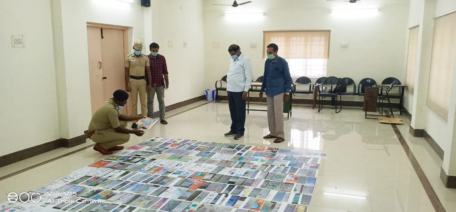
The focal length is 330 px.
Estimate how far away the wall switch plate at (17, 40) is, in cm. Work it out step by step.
Edges: (11, 41), (24, 41)
Real size ≈ 17.7 cm
Size in pixels = 24 - 11 = 13 px
Depth = focal length × real size / size in pixels = 330 × 17.7 / 13 = 449.3 cm
